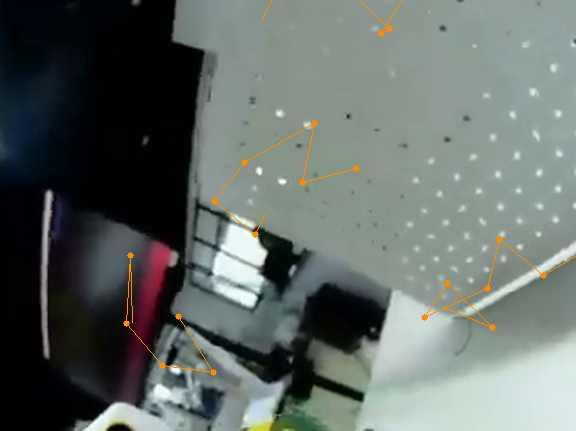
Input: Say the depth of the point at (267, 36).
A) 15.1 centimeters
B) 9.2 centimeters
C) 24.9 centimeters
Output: C)
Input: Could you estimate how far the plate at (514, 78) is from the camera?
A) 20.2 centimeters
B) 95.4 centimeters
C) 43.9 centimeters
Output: A)
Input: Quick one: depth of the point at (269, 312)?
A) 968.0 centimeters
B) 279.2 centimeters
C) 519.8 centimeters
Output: C)
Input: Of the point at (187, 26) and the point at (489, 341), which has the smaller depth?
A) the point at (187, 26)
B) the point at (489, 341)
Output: B)
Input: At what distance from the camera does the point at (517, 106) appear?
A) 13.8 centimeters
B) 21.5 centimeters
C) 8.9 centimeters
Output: B)
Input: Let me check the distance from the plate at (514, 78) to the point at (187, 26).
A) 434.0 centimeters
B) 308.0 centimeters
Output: B)
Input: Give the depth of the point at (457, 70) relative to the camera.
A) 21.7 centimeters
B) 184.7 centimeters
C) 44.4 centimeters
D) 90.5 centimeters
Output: A)
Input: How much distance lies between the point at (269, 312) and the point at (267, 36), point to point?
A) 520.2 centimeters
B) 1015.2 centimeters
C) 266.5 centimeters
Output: A)
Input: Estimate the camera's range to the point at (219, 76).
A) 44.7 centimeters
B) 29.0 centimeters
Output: B)
